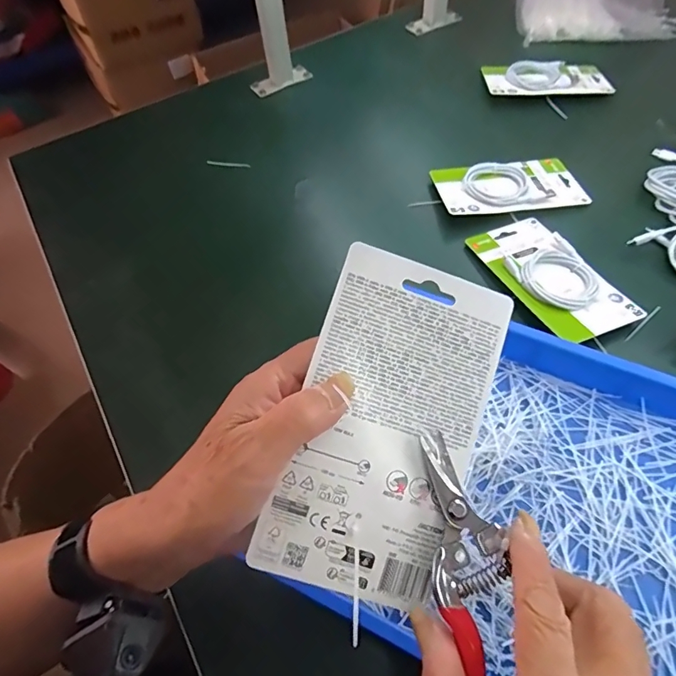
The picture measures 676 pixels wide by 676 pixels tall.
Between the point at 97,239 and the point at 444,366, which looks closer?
the point at 444,366

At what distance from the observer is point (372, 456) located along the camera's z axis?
250 millimetres

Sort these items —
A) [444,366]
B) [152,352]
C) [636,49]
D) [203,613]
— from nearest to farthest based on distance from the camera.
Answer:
[444,366]
[203,613]
[152,352]
[636,49]

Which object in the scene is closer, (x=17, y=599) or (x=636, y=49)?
(x=17, y=599)

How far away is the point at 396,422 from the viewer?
0.831 feet

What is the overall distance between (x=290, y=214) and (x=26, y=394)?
4.572 ft

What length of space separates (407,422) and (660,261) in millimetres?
422

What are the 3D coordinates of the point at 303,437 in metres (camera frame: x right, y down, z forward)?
(-0.017, 0.049, 0.231)

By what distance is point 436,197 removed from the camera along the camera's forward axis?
0.587 metres

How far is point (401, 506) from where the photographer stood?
0.250 metres

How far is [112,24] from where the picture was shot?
1.470 metres

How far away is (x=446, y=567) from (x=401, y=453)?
2.36 inches

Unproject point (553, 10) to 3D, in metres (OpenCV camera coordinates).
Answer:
(0.339, -0.515, 0.735)

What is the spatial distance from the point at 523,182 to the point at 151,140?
537 mm

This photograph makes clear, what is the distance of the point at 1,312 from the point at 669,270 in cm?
231.6

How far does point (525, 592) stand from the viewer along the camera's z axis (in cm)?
21.2

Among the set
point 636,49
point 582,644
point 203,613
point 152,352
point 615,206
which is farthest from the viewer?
point 636,49

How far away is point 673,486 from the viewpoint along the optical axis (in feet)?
1.257

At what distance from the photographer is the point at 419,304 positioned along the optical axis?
25.8 centimetres

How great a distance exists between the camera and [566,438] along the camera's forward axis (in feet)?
1.348

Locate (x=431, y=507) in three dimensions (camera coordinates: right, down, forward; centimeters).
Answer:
(5.1, 9.2, 25.3)

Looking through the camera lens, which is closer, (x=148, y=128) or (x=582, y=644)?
(x=582, y=644)

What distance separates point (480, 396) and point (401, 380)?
46mm
